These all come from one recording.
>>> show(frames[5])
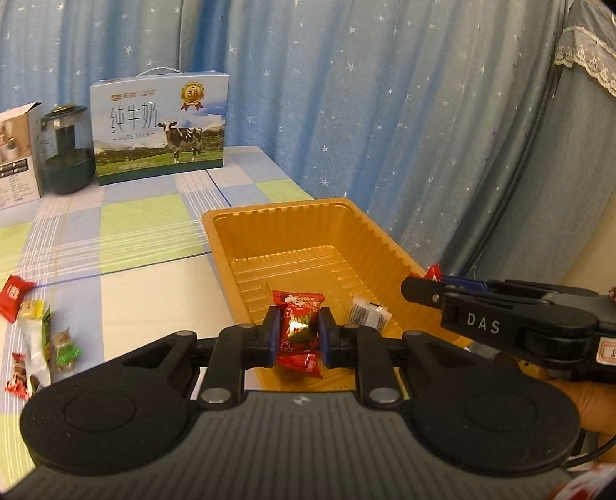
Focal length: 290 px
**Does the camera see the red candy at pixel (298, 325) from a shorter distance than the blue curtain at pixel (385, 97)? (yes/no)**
yes

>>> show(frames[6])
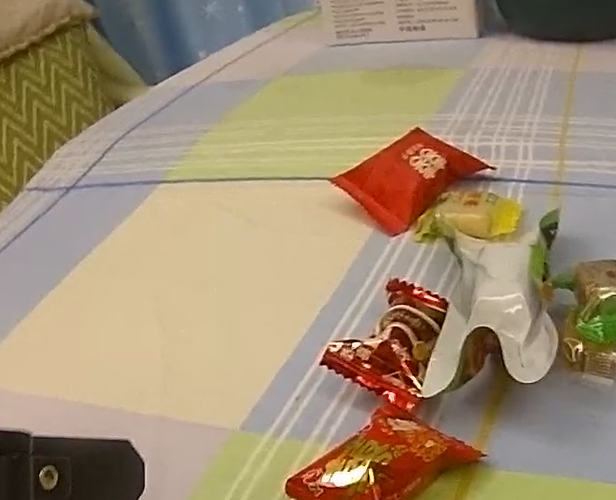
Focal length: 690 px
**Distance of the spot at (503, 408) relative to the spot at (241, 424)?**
approximately 83 mm

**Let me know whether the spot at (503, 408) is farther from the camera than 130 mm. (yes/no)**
yes

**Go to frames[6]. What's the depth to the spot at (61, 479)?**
approximately 143 mm

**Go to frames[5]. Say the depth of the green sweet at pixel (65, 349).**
approximately 191 mm

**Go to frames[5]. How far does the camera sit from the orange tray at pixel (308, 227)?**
approximately 403 mm

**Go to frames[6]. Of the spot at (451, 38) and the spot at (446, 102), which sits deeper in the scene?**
the spot at (451, 38)

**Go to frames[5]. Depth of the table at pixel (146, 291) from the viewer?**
approximately 300 mm

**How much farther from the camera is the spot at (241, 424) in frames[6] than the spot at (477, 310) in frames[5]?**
110 mm

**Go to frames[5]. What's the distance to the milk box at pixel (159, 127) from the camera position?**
approximately 474 mm

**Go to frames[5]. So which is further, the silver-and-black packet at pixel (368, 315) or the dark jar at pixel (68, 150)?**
the dark jar

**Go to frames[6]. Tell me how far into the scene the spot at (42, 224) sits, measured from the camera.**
approximately 409 mm

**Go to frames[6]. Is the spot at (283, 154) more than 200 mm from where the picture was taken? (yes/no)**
yes

